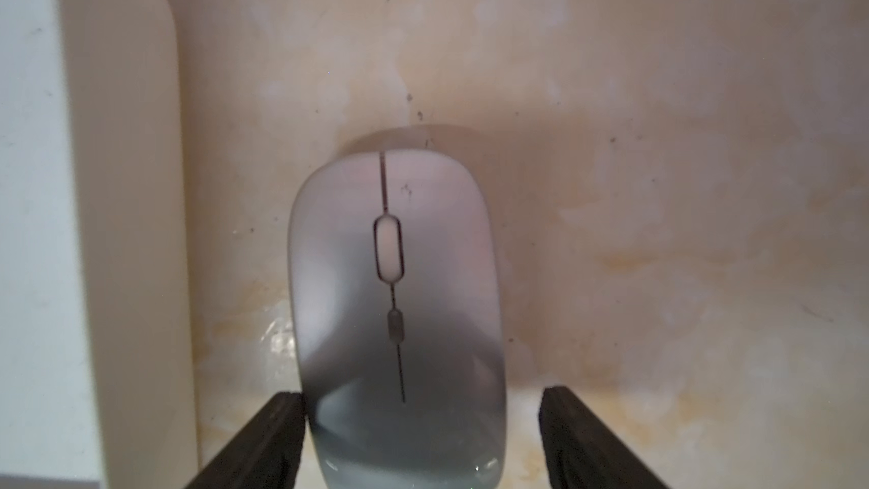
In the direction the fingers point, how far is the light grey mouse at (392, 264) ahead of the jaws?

Still 0.8 centimetres.

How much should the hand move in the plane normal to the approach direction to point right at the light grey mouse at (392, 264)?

Shift 0.6 centimetres left and 4.2 centimetres up.

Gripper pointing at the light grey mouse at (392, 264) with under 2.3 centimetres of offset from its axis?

no

